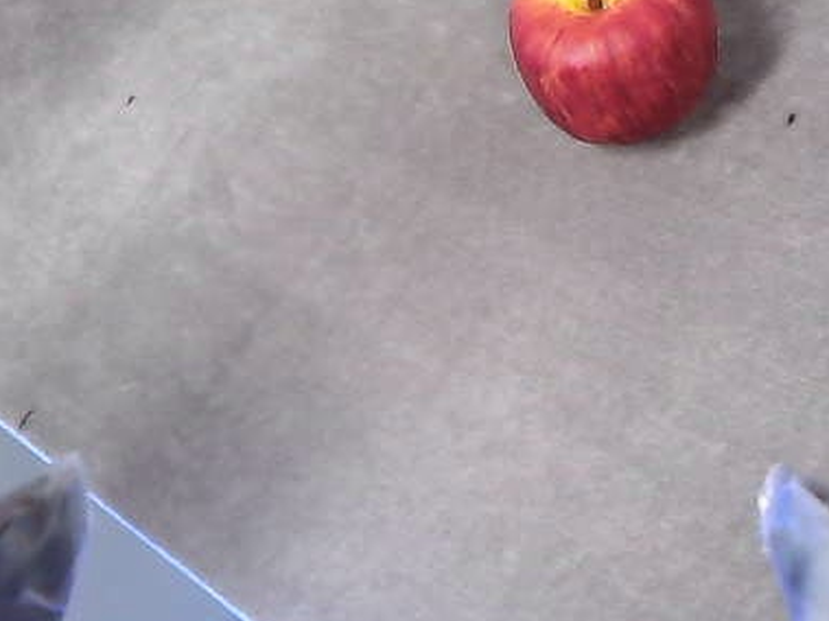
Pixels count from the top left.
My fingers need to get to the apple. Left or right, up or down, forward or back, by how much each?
59 mm right, 42 mm up, 216 mm forward
